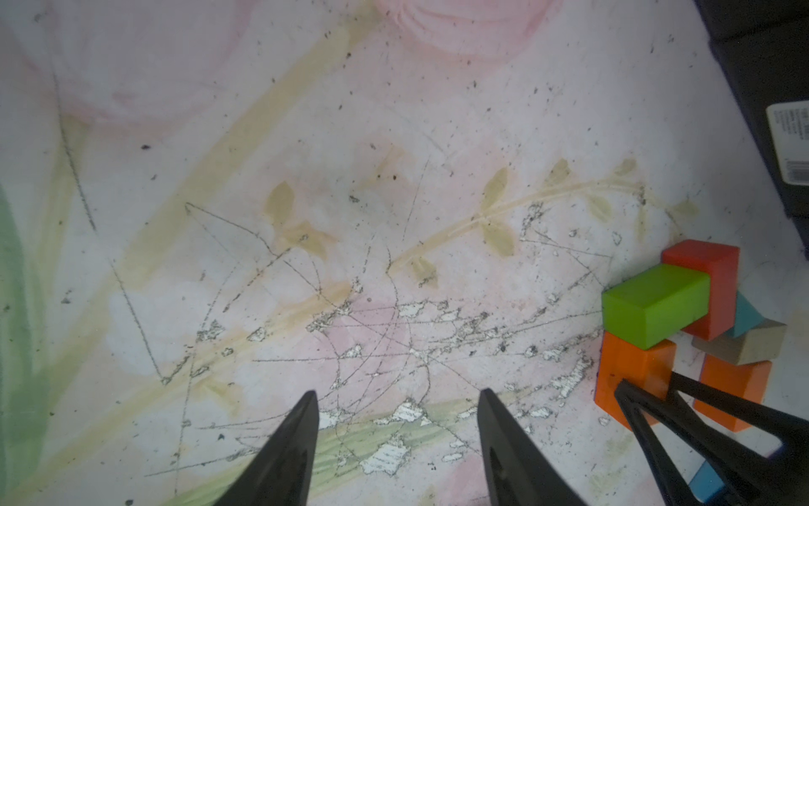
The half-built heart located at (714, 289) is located 24 cm from the end effector's fingertips.
